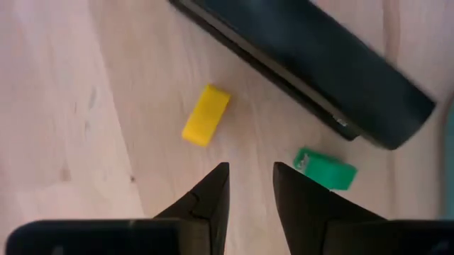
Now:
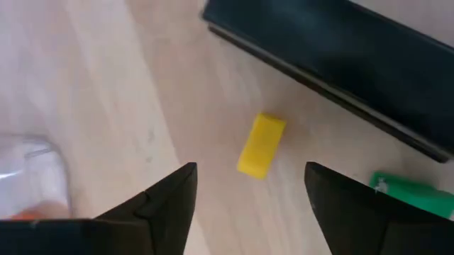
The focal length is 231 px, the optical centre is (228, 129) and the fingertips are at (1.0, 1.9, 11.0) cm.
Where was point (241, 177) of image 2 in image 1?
[183, 145]
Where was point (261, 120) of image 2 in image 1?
[208, 91]
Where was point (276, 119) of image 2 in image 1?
[222, 91]
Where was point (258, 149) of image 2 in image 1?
[204, 119]
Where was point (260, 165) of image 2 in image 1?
[204, 134]
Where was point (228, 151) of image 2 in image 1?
[172, 120]
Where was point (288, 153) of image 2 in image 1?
[230, 124]
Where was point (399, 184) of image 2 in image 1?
[318, 158]
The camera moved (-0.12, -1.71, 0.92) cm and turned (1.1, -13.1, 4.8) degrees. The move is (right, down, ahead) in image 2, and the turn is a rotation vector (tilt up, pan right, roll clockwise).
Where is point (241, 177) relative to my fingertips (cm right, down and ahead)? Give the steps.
In image 1: (183, 145)
Lens distortion: small
Without the rotation = (183, 145) rotated by (-1.1, 13.1, -4.8) degrees = (238, 151)
Parallax in y = 151 - 177 = -26 px
Pixels from centre = 151 - 129 = 22 px
Depth = (focal length * move down - pixels from centre * move ahead) / parallax = (231 * (-1.71) - 22 * 0.92) / (-26) = (-395.01 - 20.24) / (-26) = -415.25 / (-26) = 16.0 cm
Right of the camera = (x - centre x) * depth / focal length = (241 - 228) * 16.0 / 231 = 0.9 cm
Down from the camera = (y - centre y) * depth / focal length = (177 - 129) * 16.0 / 231 = 3.3 cm
From the fingertips = (right, down, depth) - fingertips = (0.9, 3.3, 16.0) - (1.0, 1.9, 11.0) = (-0.1, 1.4, 5.0) cm
Between the fingers? no
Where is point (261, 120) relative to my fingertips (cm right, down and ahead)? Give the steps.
In image 1: (208, 91)
Lens distortion: small
Without the rotation = (208, 91) rotated by (-1.1, 13.1, -4.8) degrees = (258, 95)
Parallax in y = 95 - 120 = -25 px
Pixels from centre = 95 - 129 = -34 px
Depth = (focal length * move down - pixels from centre * move ahead) / parallax = (231 * (-1.71) - (-34) * 0.92) / (-25) = (-395.01 - (-31.28)) / (-25) = -363.73 / (-25) = 14.5 cm
Right of the camera = (x - centre x) * depth / focal length = (261 - 228) * 14.5 / 231 = 2.1 cm
Down from the camera = (y - centre y) * depth / focal length = (120 - 129) * 14.5 / 231 = -0.6 cm
From the fingertips = (right, down, depth) - fingertips = (2.1, -0.6, 14.5) - (1.0, 1.9, 11.0) = (1.1, -2.5, 3.5) cm
Between the fingers? no
